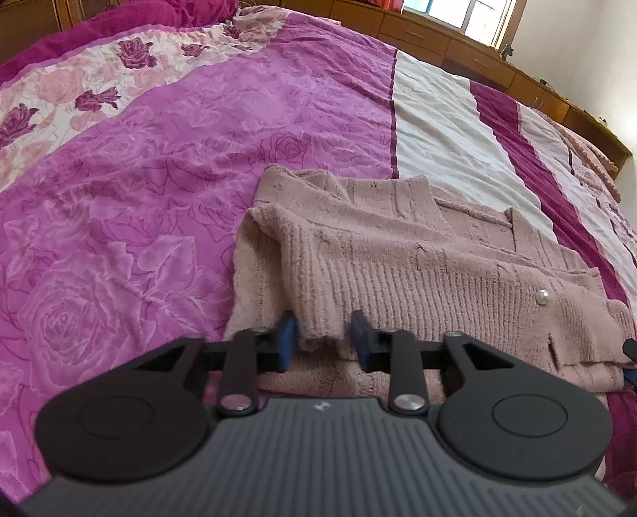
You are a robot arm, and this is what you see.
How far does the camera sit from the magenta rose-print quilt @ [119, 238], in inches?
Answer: 7.4
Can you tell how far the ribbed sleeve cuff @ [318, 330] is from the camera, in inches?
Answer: 5.4
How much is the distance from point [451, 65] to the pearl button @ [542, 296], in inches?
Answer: 90.8
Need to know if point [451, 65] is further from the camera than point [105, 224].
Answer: Yes.
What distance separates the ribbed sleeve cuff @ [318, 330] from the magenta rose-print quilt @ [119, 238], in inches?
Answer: 6.6
